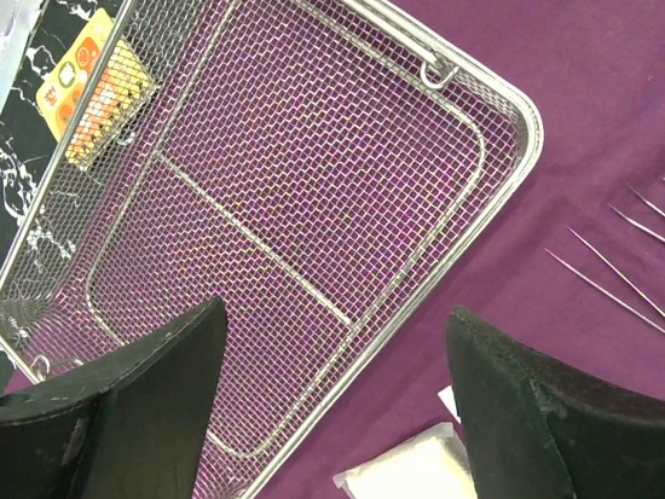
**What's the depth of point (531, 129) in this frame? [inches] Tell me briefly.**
Depth: 8.3 in.

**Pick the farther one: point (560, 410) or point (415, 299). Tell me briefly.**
The more distant is point (415, 299).

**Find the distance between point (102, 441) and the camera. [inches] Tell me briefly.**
I'd estimate 2.9 in.

